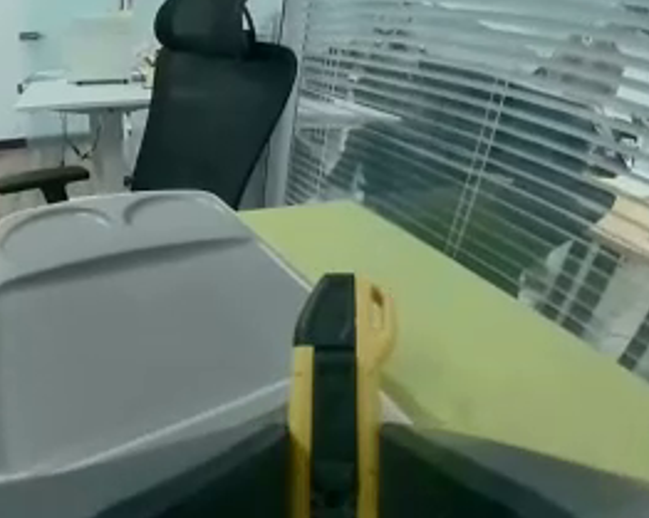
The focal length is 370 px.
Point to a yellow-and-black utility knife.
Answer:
(325,345)

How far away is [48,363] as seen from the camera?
0.538 ft

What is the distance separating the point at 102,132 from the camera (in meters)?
1.168

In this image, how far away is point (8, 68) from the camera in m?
2.472

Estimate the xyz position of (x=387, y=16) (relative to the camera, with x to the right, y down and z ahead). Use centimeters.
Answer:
(10.3, -40.1, 54.5)

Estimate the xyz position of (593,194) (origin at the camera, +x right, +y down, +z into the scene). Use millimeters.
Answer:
(303, -71, 363)

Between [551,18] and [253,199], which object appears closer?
[551,18]

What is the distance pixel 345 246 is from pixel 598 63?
0.378 m

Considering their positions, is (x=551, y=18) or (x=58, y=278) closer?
(x=58, y=278)

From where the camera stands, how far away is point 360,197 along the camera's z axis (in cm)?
69.0

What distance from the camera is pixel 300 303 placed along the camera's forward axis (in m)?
0.239

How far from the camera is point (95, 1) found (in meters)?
2.601

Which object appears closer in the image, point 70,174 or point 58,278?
point 58,278

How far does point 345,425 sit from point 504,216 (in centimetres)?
43.8

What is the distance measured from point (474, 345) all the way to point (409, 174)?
320 mm

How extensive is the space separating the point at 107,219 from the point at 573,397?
1.452 feet

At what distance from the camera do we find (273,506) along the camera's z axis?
0.094m

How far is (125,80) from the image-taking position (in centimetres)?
133.1
